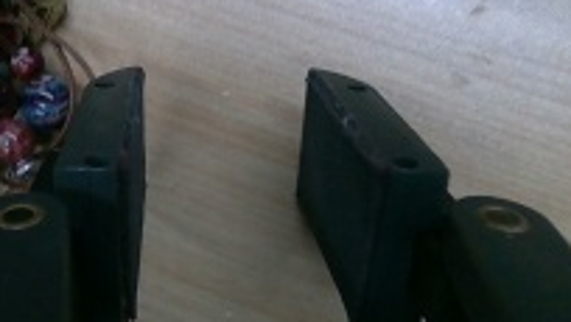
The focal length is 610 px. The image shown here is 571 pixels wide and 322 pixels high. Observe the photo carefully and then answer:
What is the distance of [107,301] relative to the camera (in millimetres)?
73

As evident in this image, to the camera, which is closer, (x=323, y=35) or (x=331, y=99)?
(x=331, y=99)

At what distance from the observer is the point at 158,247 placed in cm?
11.2

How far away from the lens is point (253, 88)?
0.11 m

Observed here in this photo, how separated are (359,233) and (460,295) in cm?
1.6

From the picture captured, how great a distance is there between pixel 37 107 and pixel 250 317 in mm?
53

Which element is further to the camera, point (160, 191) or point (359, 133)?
point (160, 191)

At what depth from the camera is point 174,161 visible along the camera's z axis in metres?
0.11

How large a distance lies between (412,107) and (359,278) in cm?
4.7

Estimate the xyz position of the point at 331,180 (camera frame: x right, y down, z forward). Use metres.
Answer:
(0.006, 0.003, 0.087)

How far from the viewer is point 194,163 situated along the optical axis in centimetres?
11.3

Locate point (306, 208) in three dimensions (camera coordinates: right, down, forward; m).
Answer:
(0.003, 0.008, 0.113)

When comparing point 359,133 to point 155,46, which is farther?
point 155,46

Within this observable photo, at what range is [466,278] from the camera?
2.62 inches

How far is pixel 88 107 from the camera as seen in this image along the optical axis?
80 millimetres

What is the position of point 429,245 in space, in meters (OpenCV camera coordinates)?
(0.016, 0.009, 0.073)

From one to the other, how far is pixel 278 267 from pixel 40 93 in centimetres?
5.3

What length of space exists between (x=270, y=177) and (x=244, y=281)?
1.9 centimetres

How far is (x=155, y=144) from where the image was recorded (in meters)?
0.11

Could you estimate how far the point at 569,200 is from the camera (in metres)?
0.12

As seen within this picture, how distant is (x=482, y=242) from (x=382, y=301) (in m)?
0.02
